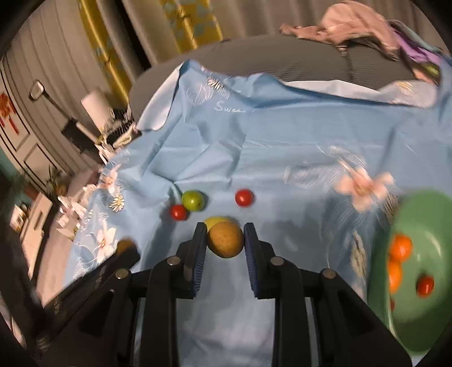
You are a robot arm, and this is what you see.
(1) How should the blue cloth @ (305, 149) be displaced, using the camera's left/right, up/down and forward/back directions, so that it sits where the red tomato @ (243, 196) is? (Unit: cm)
Solution: Left by 12.0 centimetres, down by 8.3 centimetres, back by 4.1 centimetres
(2) The gripper's maximum opening is 6 centimetres. Is the red tomato @ (243, 196) too wide to go between the fingers? Reply YES or NO.
Solution: NO
